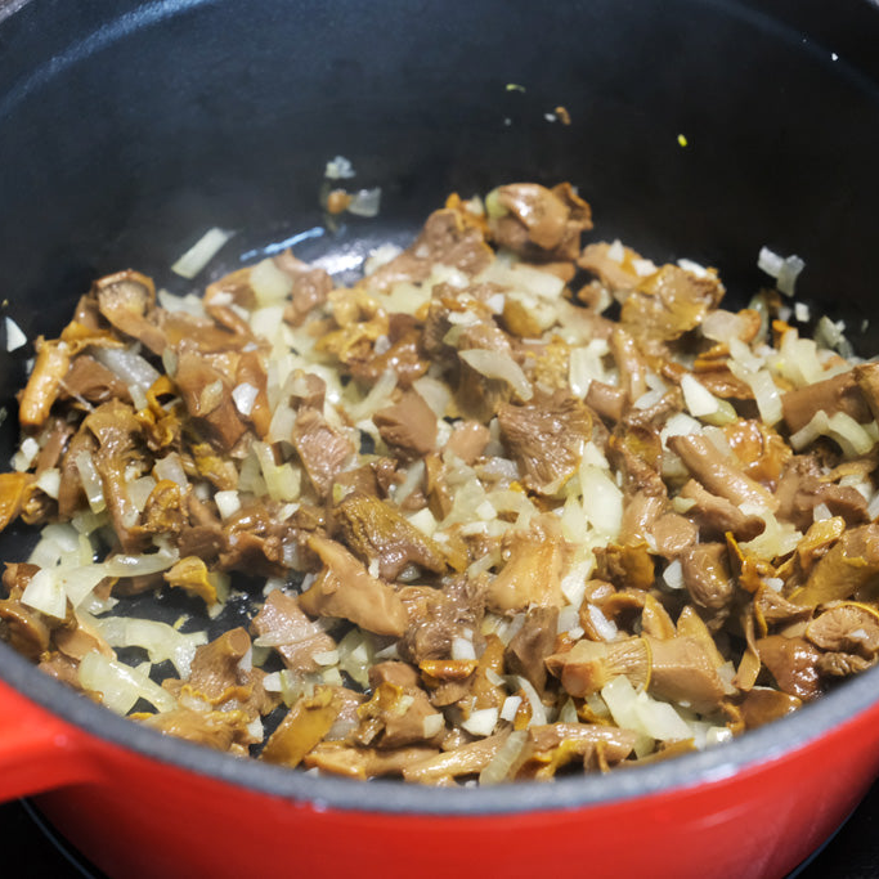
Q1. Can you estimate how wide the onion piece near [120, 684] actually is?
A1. 0.008 meters

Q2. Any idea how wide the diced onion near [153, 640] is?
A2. 0.007 meters

